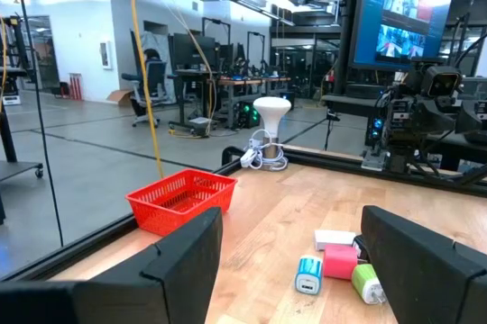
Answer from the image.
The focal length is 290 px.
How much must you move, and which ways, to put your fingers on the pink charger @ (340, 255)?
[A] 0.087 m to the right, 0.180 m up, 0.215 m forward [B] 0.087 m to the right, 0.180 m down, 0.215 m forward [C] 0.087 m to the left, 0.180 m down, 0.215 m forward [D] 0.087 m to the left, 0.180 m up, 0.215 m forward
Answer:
B
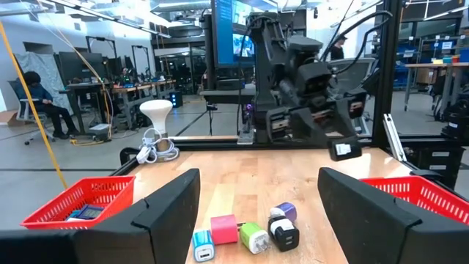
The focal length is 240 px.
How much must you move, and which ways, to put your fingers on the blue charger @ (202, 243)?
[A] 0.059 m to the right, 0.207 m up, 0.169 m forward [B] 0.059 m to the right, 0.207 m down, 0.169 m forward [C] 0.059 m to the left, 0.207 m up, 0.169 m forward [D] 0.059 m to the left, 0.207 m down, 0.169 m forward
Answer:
D
